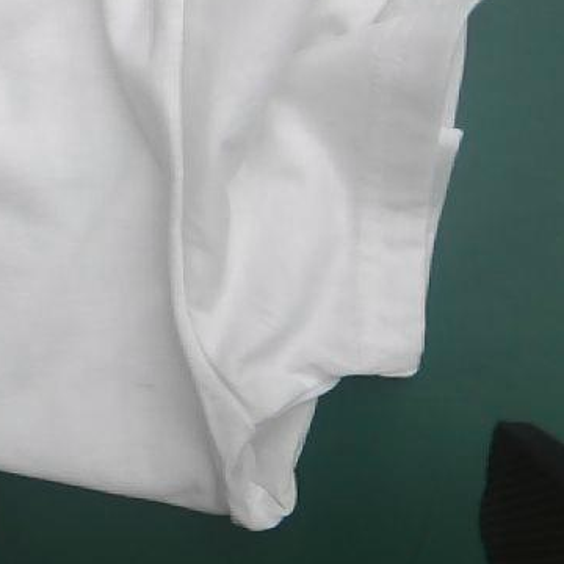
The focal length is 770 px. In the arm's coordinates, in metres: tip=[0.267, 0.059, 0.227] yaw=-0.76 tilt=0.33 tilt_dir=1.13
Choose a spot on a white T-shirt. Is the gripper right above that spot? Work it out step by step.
White T-shirt: at (99, 188)
Spot straight below the gripper: (274, 346)
Error right in the picture ≈ -0.061 m
Error up in the picture ≈ 0.051 m
Picture right, in the arm's axes = (cos(yaw), sin(yaw)) = (cos(-0.76), sin(-0.76)) = (0.725, -0.689)
Picture up, in the arm's axes = (-sin(yaw), cos(yaw)) = (0.689, 0.725)
Move = error right * picture right + error up * picture up = -0.061 * (0.725, -0.689) + 0.051 * (0.689, 0.725) = (-0.009, 0.079) m
New position = tip + move = (0.267, 0.059) + (-0.009, 0.079) = (0.258, 0.138) m
Length of the move = sqrt((-0.009)^2 + 0.079^2) = 0.080 m
Lined up (within 0.02 m)? 0.080 >= 0.02, so no
